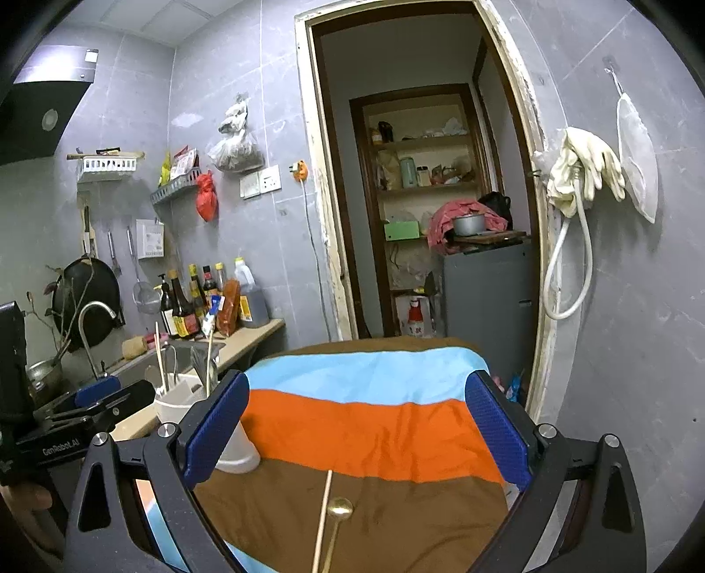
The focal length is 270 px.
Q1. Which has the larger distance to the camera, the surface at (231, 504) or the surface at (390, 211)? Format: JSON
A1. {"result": "surface at (390, 211)"}

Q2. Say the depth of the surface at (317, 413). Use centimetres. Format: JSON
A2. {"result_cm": 42.8}

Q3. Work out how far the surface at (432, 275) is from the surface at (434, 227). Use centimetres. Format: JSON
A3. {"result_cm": 36.3}

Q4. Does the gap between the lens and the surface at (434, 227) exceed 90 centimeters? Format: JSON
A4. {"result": true}

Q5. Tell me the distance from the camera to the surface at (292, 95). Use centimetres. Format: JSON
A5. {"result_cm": 73.7}

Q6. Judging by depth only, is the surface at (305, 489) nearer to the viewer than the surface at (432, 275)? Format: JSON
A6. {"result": true}

